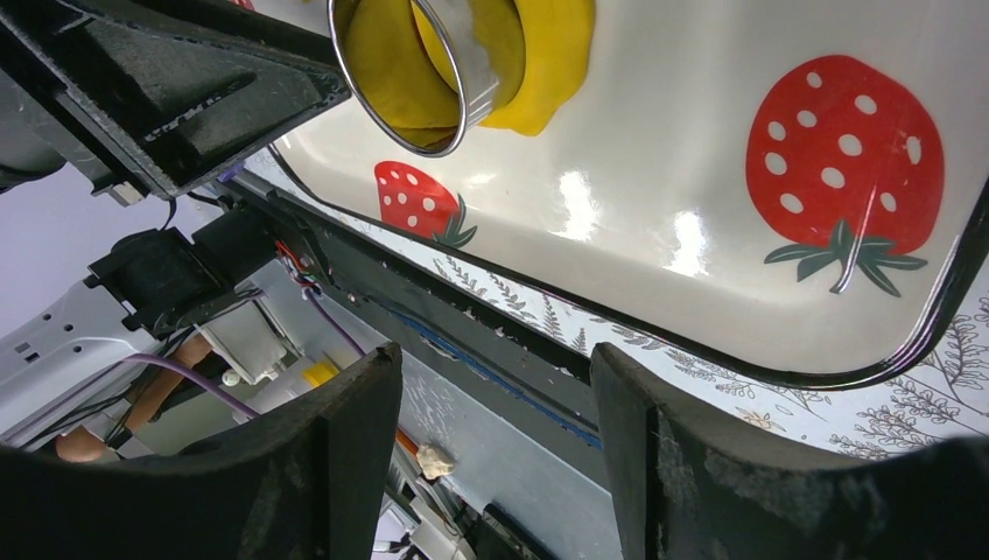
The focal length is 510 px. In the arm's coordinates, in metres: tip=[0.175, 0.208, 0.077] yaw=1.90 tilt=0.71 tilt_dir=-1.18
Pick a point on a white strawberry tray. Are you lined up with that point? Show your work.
White strawberry tray: at (736, 198)
Where the gripper would land if lowered vertically: (624, 218)
Error right in the image ≈ 0.032 m
Error up in the image ≈ 0.028 m
Image right, in the arm's axes = (cos(yaw), sin(yaw)) = (cos(1.90), sin(1.90)) = (-0.323, 0.946)
Image up, in the arm's axes = (-sin(yaw), cos(yaw)) = (-0.946, -0.323)
Move = error right × image right + error up × image up = 0.032 × (-0.323, 0.946) + 0.028 × (-0.946, -0.323) = (-0.037, 0.021) m
New position = tip + move = (0.175, 0.208) + (-0.037, 0.021) = (0.138, 0.229) m
Distance to move = √((-0.037)² + 0.021²) = 0.043 m
Lined up (within 0.02 m)? 0.043 ≥ 0.02, so no
